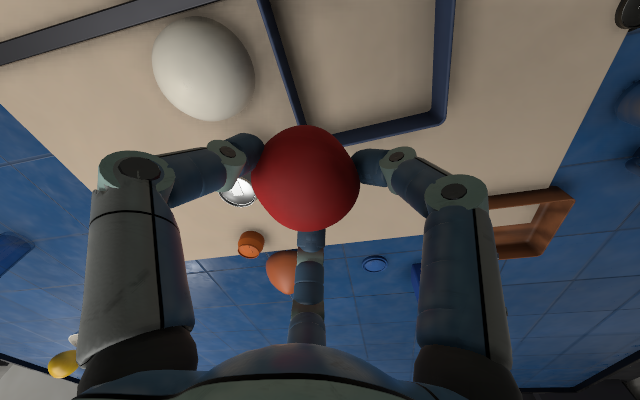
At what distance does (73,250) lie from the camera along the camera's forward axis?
21.91 inches

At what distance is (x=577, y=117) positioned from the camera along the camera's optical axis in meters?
0.316

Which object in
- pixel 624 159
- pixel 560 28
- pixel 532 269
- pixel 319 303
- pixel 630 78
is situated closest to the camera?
pixel 319 303

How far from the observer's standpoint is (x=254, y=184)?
115mm

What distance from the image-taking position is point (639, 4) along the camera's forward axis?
0.239 m

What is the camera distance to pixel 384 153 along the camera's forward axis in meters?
0.107

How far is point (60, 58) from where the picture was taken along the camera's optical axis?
290 millimetres

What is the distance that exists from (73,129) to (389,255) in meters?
0.610

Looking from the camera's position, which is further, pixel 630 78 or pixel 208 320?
pixel 208 320

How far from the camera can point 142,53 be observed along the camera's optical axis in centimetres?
28.4

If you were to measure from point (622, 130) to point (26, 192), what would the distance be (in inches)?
39.79

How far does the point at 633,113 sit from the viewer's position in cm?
28.7

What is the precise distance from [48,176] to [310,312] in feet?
1.900

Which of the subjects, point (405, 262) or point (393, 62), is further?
point (405, 262)

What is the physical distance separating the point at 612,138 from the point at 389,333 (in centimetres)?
74.6

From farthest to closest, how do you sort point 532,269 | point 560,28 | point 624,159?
point 532,269 → point 624,159 → point 560,28

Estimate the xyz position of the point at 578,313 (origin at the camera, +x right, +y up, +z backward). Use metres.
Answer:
(0.753, -0.331, -0.672)

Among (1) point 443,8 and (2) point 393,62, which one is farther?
(2) point 393,62

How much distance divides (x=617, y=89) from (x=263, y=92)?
0.462 metres

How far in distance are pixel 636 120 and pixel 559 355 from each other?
105.0cm

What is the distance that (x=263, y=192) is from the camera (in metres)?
0.112

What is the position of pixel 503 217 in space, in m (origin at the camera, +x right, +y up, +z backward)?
(0.346, -0.033, -0.435)

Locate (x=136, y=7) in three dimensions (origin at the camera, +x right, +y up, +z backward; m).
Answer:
(-0.196, 0.206, -0.247)
